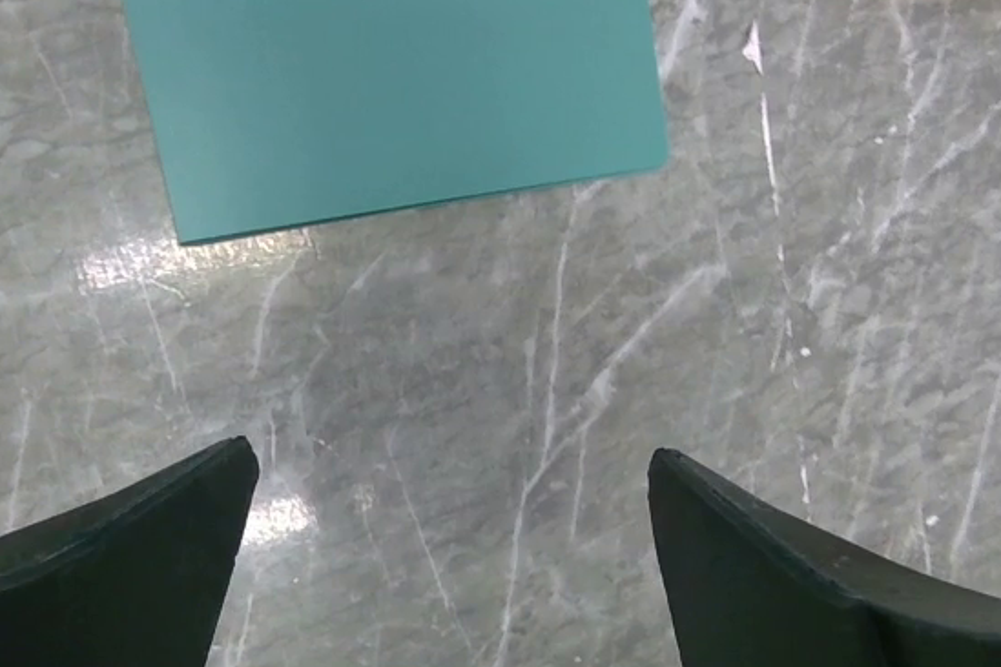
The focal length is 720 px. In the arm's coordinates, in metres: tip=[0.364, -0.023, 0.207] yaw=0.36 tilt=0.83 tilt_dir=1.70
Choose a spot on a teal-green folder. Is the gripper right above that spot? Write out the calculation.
Teal-green folder: pixel (334, 73)
Going straight down, the gripper lands at: (367, 378)
Error right in the picture ≈ -0.014 m
Error up in the picture ≈ 0.137 m
Picture right, in the arm's axes = (cos(yaw), sin(yaw)) = (cos(0.36), sin(0.36)) = (0.936, 0.352)
Picture up, in the arm's axes = (-sin(yaw), cos(yaw)) = (-0.352, 0.936)
Move = error right × picture right + error up × picture up = -0.014 × (0.936, 0.352) + 0.137 × (-0.352, 0.936) = (-0.061, 0.123) m
New position = tip + move = (0.364, -0.023) + (-0.061, 0.123) = (0.303, 0.100) m
Distance to move = √((-0.061)² + 0.123²) = 0.137 m
Lined up (within 0.02 m)? 0.137 ≥ 0.02, so no
